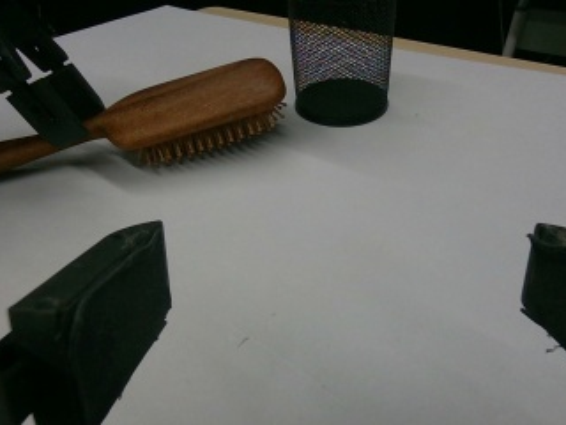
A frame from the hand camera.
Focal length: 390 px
Input: What depth would a depth sensor at the camera report for the spot at (59,48)?
Output: approx. 28.3 centimeters
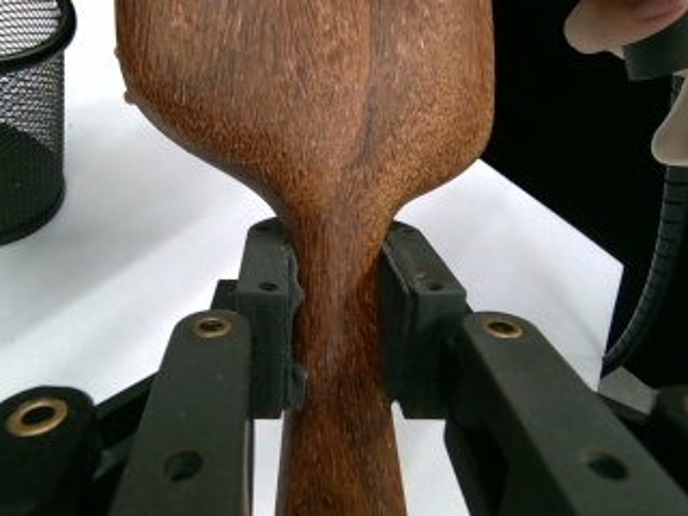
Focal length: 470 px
Input: What depth would a depth sensor at the camera report for the spot at (357,231)?
Output: approx. 8.0 centimeters
